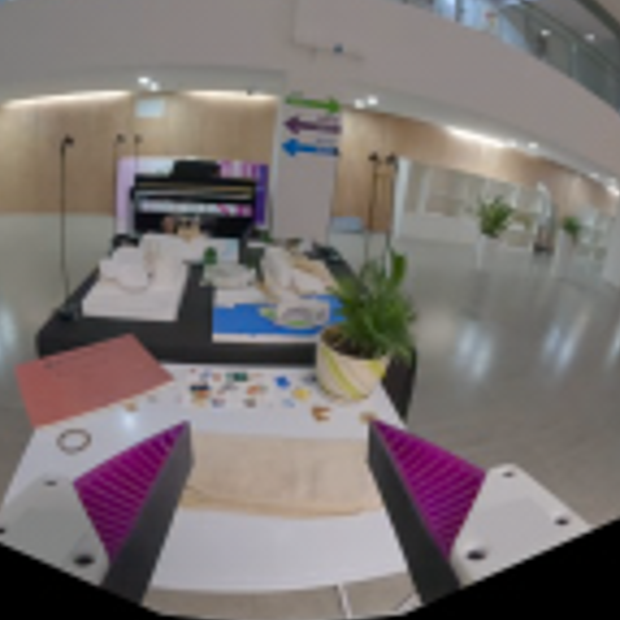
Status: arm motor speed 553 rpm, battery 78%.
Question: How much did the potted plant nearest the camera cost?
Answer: Can't tell from the photo.

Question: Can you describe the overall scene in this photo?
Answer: A gripper with purple ribbed pads reaches over a white table in a spacious indoor hall. A potted plant, a reddish flat sheet and many small colorful items are on or near the table, with a black-covered table behind it. Farther back are a sign with colored arrows, wood-toned walls and more plants.

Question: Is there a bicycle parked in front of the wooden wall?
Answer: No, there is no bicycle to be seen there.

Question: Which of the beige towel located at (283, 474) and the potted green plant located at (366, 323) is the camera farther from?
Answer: The potted green plant.

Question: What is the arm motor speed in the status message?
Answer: The arm motor speed is 553 rpm.

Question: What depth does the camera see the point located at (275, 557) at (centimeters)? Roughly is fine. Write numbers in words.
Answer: Fifty centimetres.

